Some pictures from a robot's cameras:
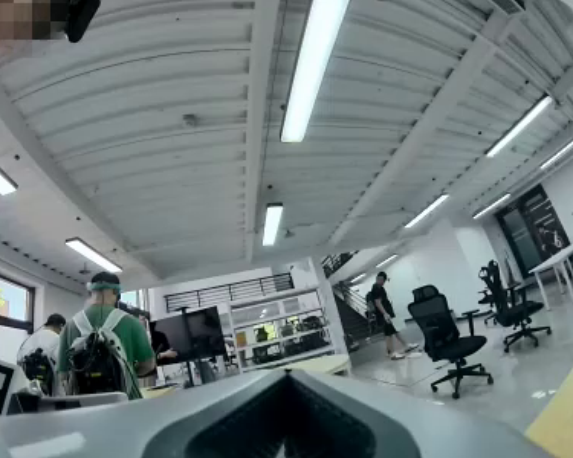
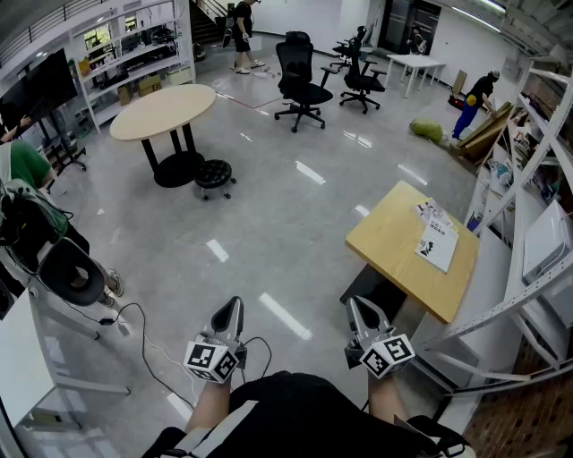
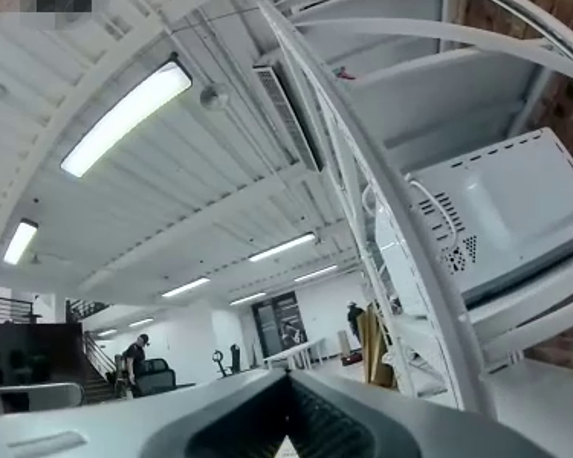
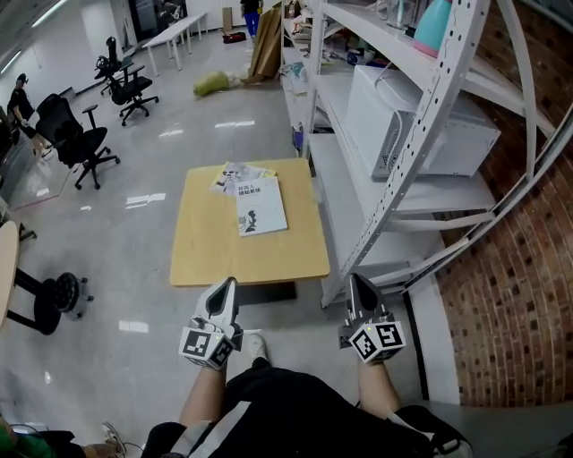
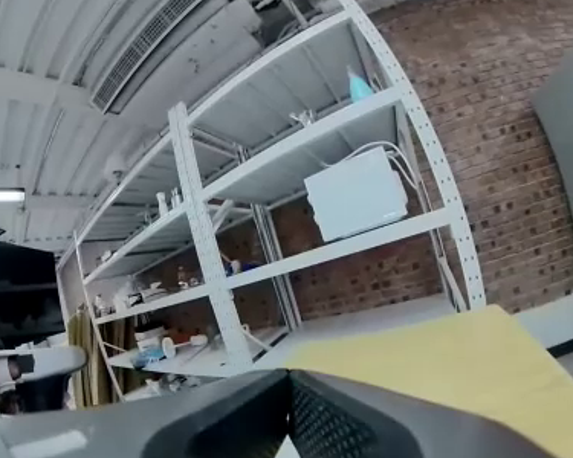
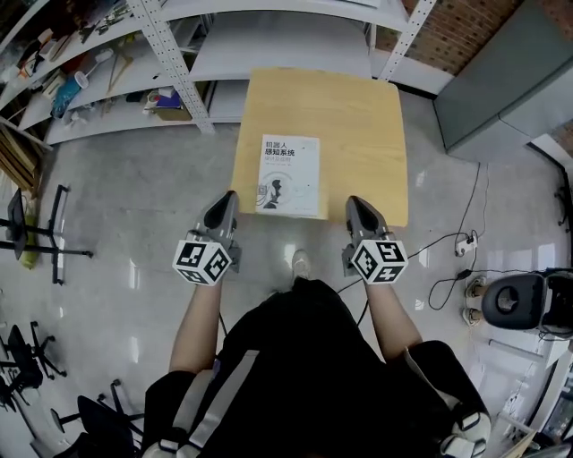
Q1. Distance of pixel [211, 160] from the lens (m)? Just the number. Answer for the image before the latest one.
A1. 1.54

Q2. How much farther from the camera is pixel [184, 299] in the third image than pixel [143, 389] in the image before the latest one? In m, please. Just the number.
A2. 3.05

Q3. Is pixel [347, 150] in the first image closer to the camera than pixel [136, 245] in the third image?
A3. yes

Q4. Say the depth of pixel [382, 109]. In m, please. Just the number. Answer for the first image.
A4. 2.16

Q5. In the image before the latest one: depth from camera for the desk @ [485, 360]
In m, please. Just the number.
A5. 0.29

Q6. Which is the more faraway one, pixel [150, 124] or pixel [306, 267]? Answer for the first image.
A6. pixel [306, 267]

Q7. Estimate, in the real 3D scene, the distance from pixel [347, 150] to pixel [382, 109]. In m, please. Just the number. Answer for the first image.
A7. 0.64

